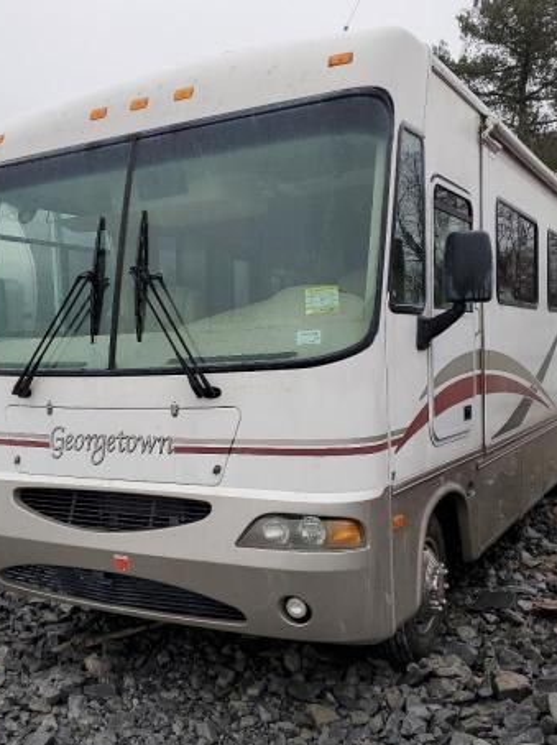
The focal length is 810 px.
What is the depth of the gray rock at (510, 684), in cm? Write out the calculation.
Edge pixels: (493, 685), (531, 685)
Physical size ≈ 17.0 cm
Size in the image = 531 − 493 = 38 px
Distance = focal length × physical size ÷ size in the image = 810 × 17.0 ÷ 38 = 362.4 cm
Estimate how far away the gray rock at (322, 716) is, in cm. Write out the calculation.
Edge pixels: (308, 715), (338, 716)
Physical size ≈ 13.2 cm
Size in the image = √((338 − 308)² + (716 − 715)²) = 30 px
Distance = focal length × physical size ÷ size in the image = 810 × 13.2 ÷ 30 = 356.4 cm
